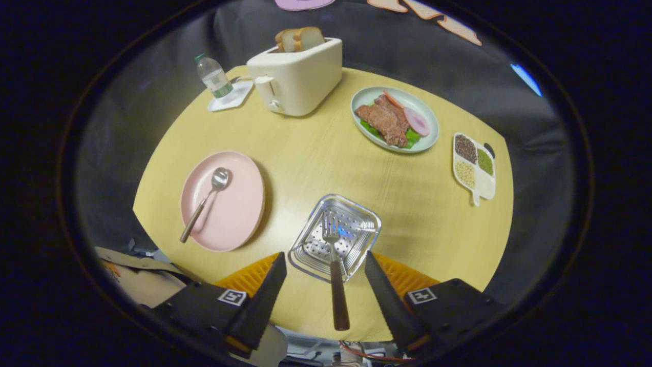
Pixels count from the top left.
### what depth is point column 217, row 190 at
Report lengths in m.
Around 0.294 m.

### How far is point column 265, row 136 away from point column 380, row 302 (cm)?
It comes to 37.2 cm.

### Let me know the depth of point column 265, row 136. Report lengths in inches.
I'd say 13.3 in.

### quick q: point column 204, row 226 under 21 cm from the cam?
No

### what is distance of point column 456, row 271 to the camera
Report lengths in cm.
21.7 cm or so.

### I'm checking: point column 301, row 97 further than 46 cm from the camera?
No

